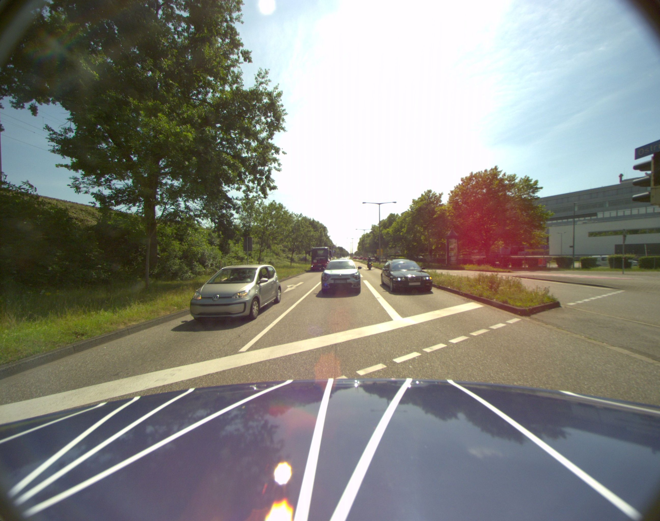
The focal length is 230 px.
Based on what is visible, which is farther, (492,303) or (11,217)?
(11,217)

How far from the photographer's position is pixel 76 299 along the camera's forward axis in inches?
320

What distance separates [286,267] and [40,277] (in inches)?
959

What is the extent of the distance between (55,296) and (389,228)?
217ft

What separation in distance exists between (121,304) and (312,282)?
35.7 ft

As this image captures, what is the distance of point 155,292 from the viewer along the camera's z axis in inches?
427

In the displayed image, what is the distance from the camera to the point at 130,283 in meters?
12.5

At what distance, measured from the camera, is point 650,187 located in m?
3.59

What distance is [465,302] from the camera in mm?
8042

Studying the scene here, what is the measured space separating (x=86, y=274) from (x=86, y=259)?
3.49m

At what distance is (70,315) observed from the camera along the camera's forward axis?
592cm

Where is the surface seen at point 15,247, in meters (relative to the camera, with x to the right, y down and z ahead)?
(-12.63, -0.61, 9.29)

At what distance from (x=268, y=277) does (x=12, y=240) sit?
35.6 feet

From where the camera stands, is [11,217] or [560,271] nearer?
[11,217]

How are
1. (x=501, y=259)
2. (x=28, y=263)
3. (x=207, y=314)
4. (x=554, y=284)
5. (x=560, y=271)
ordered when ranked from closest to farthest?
(x=207, y=314), (x=28, y=263), (x=554, y=284), (x=560, y=271), (x=501, y=259)

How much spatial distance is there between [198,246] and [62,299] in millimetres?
13128

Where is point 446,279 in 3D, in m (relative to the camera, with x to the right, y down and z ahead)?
(5.90, 0.82, 11.84)

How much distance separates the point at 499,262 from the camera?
3431cm

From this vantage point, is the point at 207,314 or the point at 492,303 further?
the point at 492,303

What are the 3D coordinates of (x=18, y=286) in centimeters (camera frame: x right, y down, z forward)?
(-1069, 80, 793)

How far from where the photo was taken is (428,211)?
37.8 metres

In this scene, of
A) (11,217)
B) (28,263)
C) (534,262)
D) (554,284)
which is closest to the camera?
(28,263)

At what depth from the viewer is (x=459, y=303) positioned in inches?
312
